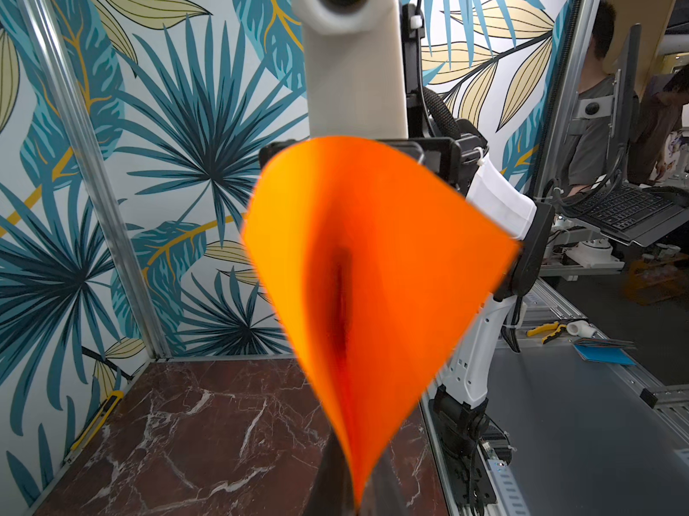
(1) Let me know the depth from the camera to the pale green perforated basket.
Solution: Pale green perforated basket not visible
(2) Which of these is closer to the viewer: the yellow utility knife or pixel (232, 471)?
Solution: Pixel (232, 471)
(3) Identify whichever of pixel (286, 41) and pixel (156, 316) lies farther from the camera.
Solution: Pixel (156, 316)
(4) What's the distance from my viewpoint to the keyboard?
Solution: Approximately 25.2 inches
